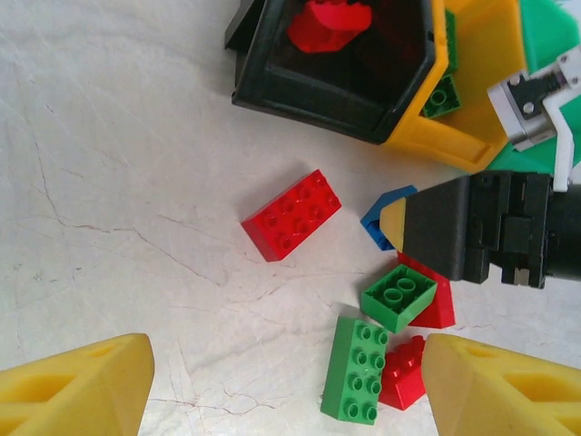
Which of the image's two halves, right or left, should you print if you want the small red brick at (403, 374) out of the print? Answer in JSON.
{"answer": "left"}
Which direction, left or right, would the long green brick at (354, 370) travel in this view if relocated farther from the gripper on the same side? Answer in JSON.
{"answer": "right"}
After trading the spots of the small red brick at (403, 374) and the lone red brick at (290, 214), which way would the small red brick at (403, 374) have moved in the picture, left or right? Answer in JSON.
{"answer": "left"}
